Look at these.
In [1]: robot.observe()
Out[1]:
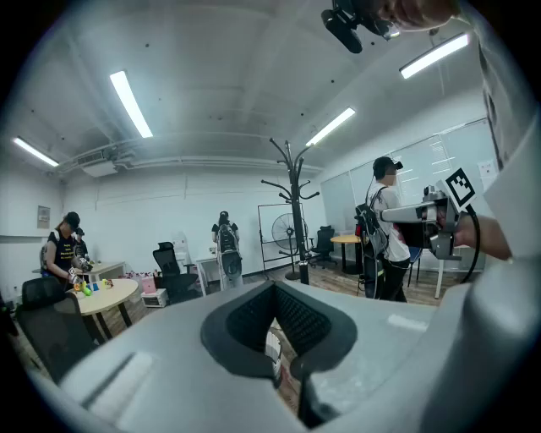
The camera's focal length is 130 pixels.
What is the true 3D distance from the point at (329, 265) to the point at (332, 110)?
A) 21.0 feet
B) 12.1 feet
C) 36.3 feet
B

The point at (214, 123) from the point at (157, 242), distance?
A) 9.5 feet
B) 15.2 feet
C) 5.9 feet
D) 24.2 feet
A

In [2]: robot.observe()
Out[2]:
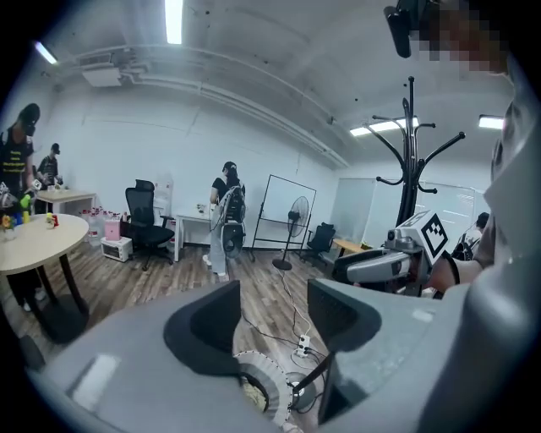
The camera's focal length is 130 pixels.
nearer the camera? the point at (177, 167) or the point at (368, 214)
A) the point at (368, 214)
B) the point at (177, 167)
B

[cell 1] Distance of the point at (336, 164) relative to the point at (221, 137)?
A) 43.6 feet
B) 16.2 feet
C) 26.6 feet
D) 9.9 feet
D

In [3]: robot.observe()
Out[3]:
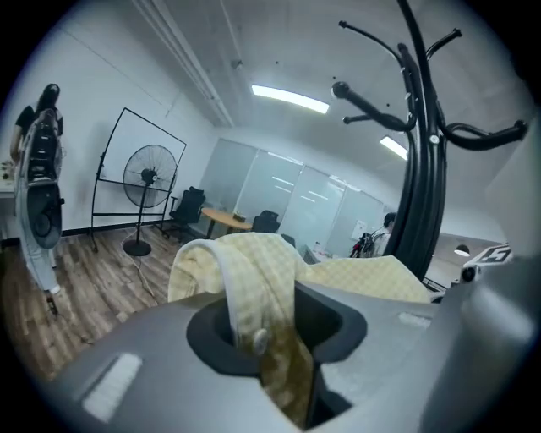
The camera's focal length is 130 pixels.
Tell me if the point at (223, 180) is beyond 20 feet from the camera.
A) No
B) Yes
A

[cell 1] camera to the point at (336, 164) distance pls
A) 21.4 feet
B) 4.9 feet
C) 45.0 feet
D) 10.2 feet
D

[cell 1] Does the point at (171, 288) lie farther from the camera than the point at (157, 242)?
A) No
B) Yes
A

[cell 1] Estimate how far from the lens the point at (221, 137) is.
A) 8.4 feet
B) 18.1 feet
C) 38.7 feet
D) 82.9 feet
A

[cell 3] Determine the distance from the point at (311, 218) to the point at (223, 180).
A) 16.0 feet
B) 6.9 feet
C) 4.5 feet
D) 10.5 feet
B

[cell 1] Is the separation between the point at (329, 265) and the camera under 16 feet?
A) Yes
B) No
A

